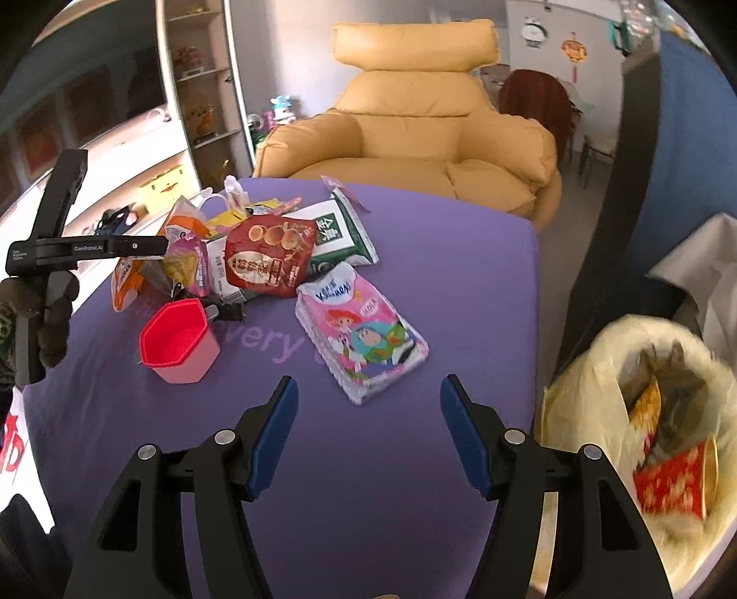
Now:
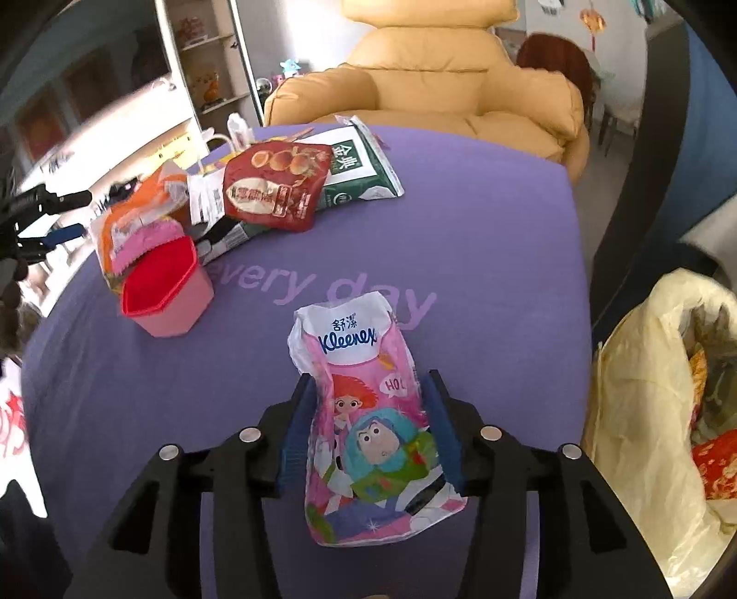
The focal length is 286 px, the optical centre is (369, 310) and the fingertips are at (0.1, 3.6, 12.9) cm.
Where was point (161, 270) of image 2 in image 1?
[177, 329]
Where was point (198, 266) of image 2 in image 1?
[208, 327]
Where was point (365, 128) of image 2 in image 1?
[346, 199]
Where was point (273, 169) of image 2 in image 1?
[267, 244]
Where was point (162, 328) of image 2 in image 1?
[177, 377]
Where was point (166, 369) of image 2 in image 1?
[180, 411]
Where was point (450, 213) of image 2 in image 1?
[418, 278]
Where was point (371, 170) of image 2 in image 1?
[349, 241]
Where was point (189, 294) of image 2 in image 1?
[200, 350]
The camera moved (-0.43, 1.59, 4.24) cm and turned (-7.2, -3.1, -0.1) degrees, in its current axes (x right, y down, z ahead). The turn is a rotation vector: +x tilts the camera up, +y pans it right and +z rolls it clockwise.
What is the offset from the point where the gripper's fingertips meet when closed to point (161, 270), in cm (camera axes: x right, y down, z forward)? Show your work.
Match in image 1: (177, 329)
Lens distortion: too large to triangulate
Depth by eye: about 15.6 cm
Right of the camera: about -14.2 cm
Down from the camera: about -2.7 cm
From the fingertips = (right, down, depth) - fingertips = (-14.2, -2.7, 15.6) - (0.1, 3.6, 12.9) = (-14.3, -6.3, 2.7) cm
Between the fingers? no
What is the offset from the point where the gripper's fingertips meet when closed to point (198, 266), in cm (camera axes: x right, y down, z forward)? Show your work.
Match in image 1: (208, 327)
Lens distortion: large, but it has little effect on this depth
Without the rotation = (208, 327) rotated by (7.2, 3.1, 0.1) degrees = (228, 291)
Disparity in x = 228 - 198 = 30 px
Pixels from centre = 228 - 369 = -141 px
Depth = (focal length * move right - pixels from centre * move ahead) / disparity = (286 * (-0.43) - (-141) * 4.24) / 30 = (-122.98 - (-597.84)) / 30 = 474.86 / 30 = 15.8 cm
Right of the camera: about -10.9 cm
Down from the camera: about -2.8 cm
From the fingertips = (right, down, depth) - fingertips = (-10.9, -2.8, 15.8) - (0.1, 3.6, 12.9) = (-11.0, -6.4, 2.9) cm
Between the fingers? no
